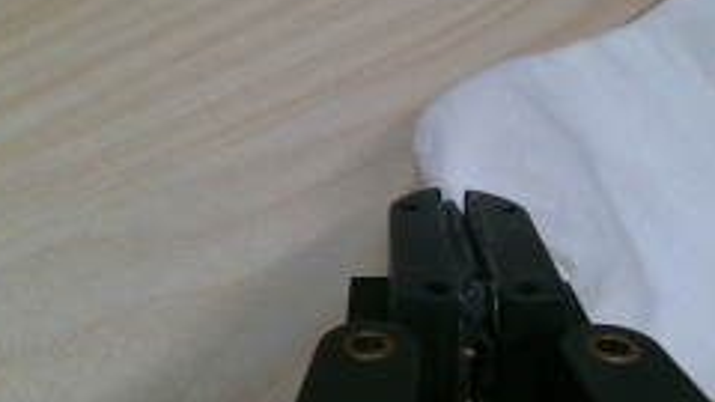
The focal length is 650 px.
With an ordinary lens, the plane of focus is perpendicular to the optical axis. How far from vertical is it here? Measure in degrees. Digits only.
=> 62
